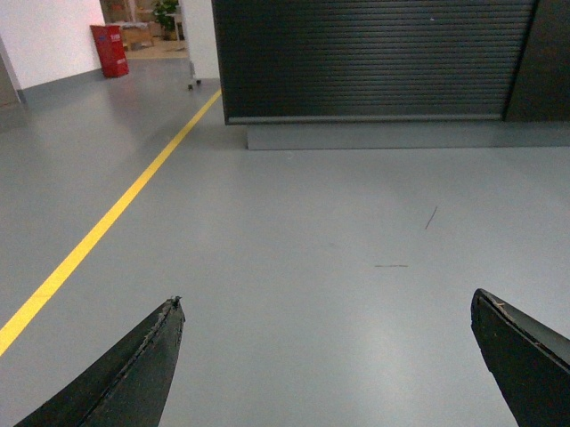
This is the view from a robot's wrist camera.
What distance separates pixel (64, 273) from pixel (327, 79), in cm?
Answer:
approx. 127.3 cm
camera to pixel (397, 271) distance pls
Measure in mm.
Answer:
approx. 990 mm
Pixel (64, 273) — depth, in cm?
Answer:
approx. 100.1 cm
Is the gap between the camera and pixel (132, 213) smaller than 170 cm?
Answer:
yep
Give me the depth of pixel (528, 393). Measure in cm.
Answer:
approx. 7.9 cm
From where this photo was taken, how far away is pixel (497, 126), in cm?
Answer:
approx. 176.2 cm
